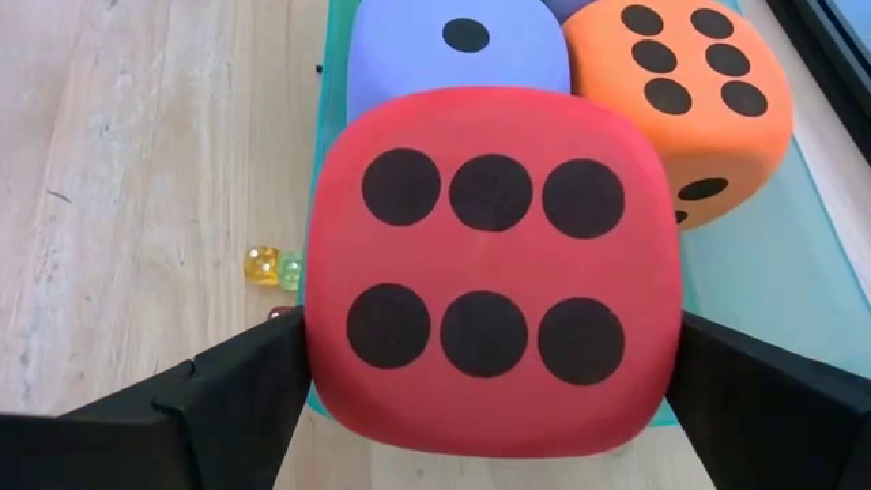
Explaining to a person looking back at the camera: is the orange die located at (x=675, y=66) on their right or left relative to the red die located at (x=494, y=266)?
left
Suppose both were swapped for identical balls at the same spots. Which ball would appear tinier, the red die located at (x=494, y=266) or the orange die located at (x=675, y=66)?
the orange die
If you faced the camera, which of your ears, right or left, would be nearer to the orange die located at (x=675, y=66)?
left
